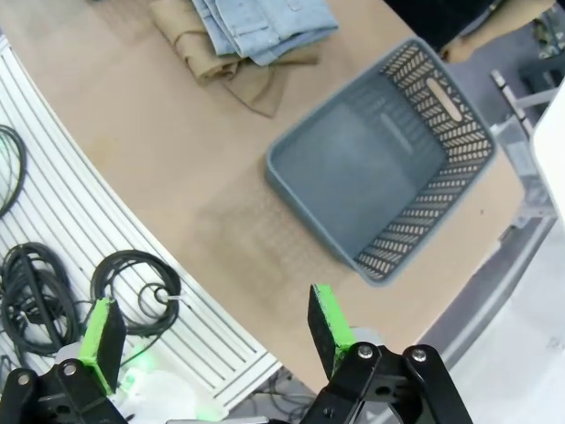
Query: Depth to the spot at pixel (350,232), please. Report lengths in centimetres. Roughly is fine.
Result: Estimated at 53 centimetres.
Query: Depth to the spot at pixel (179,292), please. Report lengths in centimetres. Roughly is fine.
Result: Estimated at 61 centimetres.
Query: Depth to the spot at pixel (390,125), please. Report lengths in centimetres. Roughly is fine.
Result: Estimated at 54 centimetres.
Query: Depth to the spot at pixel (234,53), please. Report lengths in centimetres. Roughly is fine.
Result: Estimated at 45 centimetres.
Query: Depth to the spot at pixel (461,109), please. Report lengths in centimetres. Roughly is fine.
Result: Estimated at 45 centimetres.
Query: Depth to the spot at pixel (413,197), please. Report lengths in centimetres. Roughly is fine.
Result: Estimated at 55 centimetres.
